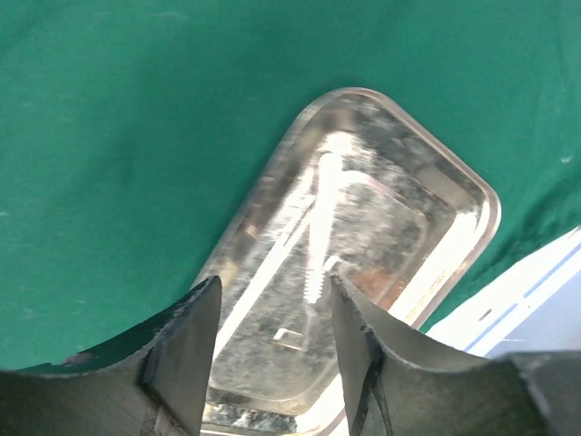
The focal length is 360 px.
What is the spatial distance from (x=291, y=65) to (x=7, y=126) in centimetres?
11.7

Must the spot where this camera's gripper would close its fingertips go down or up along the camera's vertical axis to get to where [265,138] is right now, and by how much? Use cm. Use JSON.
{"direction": "up", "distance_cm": 6.4}

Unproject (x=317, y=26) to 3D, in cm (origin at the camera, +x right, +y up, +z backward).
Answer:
(0.9, 8.6, -15.7)

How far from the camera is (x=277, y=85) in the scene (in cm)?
16.2

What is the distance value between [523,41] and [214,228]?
200mm

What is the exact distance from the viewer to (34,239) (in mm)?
155

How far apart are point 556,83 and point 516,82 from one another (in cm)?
3.3

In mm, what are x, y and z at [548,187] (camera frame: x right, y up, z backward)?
(184, 24, -255)

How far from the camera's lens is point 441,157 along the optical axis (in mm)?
211

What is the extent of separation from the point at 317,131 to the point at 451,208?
113mm

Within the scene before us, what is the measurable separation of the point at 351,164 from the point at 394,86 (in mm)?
45

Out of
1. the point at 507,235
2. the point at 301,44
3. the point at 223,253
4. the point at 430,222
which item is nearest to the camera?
the point at 301,44

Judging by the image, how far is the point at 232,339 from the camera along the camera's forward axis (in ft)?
0.720

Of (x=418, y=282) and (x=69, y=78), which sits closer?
(x=69, y=78)

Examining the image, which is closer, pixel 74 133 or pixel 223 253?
pixel 74 133

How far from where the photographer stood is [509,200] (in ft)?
0.823

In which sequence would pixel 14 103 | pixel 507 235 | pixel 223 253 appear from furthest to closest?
1. pixel 507 235
2. pixel 223 253
3. pixel 14 103

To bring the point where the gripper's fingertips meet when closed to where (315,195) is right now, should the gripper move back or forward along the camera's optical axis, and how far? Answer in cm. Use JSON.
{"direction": "forward", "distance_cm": 4.6}

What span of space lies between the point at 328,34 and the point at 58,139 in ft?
0.405

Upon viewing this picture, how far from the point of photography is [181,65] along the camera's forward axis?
0.145 m

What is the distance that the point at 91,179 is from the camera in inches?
6.00

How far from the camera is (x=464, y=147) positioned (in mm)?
216

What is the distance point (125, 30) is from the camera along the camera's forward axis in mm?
133

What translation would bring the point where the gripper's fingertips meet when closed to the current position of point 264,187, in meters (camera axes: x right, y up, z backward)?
(-0.008, 0.041, -0.034)

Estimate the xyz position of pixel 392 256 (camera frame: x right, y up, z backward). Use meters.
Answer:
(0.064, -0.024, -0.234)

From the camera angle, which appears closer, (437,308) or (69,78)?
(69,78)

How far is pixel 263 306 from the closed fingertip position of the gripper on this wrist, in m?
0.075
